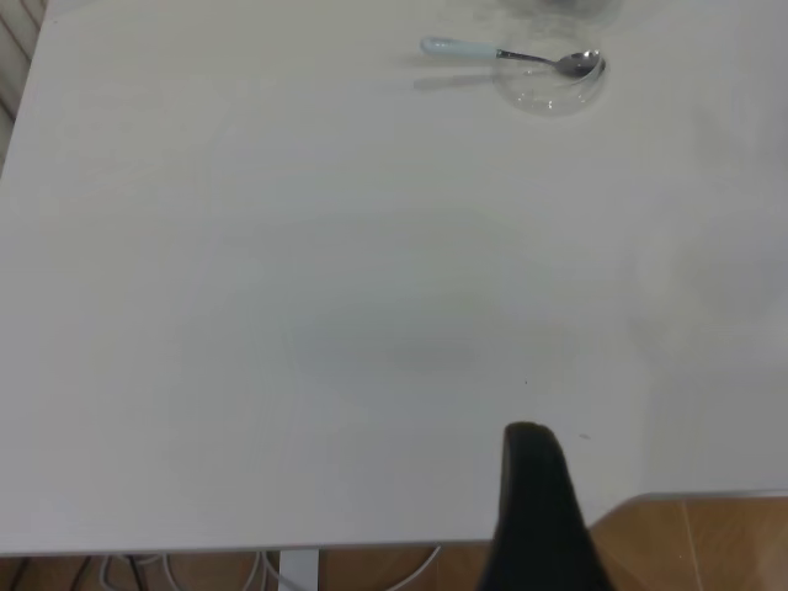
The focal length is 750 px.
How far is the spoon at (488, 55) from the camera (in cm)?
58.8
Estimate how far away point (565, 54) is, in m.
0.599
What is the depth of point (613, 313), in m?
0.506
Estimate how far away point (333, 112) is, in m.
0.587
